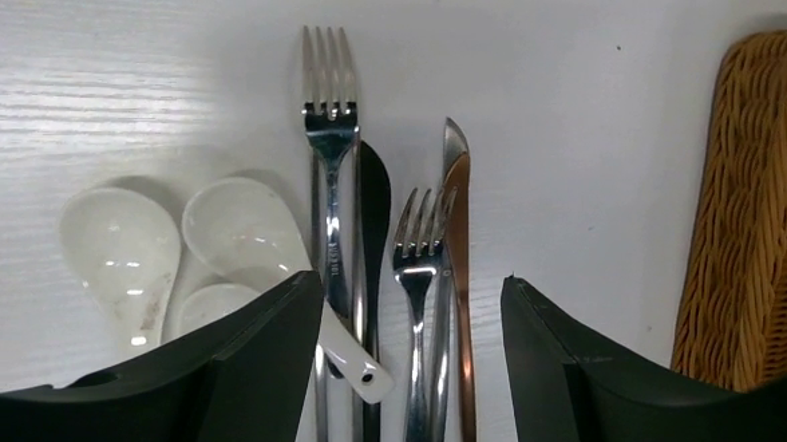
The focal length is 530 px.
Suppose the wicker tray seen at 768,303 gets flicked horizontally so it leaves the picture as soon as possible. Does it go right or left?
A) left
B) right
B)
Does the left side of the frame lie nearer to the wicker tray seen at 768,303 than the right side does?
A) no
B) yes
A)
